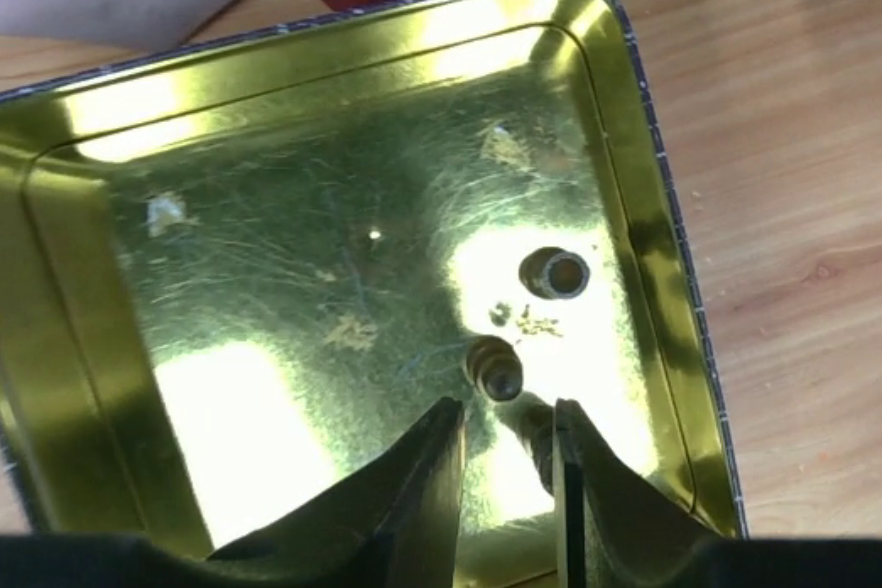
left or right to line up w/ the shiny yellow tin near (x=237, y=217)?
Left
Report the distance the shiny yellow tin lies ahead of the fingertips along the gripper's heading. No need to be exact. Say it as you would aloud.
Eight centimetres
